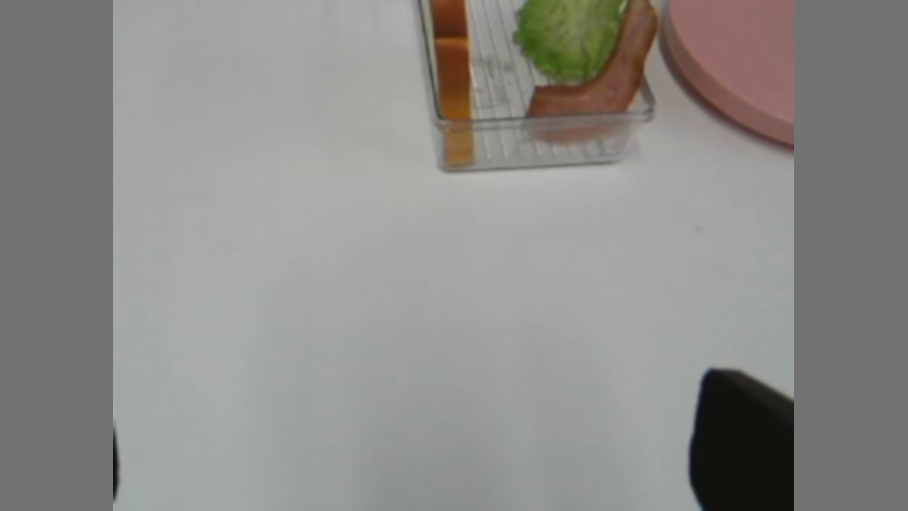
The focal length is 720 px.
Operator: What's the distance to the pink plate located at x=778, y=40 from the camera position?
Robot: ~552 millimeters
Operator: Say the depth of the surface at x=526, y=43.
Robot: ~526 millimeters
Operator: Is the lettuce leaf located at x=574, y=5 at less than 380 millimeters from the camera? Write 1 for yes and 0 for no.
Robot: 0
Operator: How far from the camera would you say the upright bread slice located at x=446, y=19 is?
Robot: ~377 millimeters
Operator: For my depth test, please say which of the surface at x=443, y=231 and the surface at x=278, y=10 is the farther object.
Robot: The surface at x=278, y=10
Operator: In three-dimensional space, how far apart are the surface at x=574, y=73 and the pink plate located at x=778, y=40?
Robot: ~165 millimeters
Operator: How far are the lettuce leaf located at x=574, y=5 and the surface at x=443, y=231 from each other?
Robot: ~213 millimeters
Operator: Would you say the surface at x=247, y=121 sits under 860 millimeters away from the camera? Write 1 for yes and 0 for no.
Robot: 1
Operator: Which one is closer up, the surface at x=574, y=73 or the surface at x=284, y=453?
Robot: The surface at x=284, y=453
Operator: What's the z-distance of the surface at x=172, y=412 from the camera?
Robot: ~355 millimeters
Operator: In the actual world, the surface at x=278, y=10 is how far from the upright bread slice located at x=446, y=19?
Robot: ~208 millimeters
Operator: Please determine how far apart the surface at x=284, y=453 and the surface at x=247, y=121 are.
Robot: ~225 millimeters
